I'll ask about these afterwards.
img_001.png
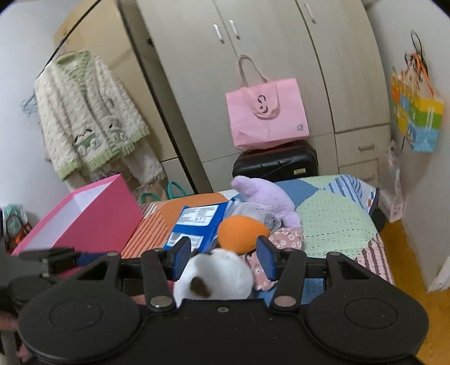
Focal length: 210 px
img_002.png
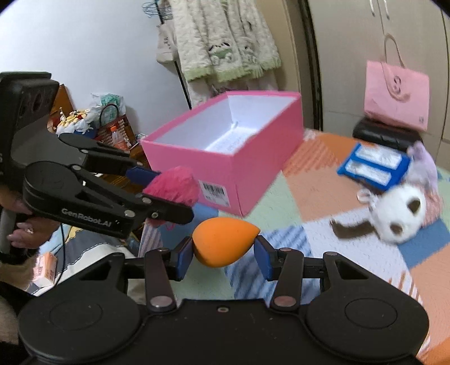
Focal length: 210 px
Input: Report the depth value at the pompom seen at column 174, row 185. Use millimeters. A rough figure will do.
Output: That's 180 mm.
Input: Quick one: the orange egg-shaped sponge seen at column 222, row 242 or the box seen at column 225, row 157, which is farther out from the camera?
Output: It would be the box.
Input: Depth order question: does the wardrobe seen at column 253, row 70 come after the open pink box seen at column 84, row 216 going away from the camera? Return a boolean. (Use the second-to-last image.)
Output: true
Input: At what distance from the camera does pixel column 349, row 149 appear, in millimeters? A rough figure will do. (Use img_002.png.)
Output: Approximately 394 mm.
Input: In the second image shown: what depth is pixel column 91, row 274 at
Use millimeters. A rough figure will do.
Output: It's roughly 70 mm from the lens.
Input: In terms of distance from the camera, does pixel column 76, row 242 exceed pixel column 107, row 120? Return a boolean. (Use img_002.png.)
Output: false
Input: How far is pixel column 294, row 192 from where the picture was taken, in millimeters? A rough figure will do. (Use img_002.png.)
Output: 332 mm or so.
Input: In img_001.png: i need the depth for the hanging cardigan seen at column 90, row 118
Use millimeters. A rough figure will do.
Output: Around 818 mm.
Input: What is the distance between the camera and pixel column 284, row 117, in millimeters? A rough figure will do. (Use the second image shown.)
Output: The depth is 346 mm.
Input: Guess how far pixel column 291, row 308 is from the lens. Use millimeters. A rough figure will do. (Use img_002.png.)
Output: About 53 mm.
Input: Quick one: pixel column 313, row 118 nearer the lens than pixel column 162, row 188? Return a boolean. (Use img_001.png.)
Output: true
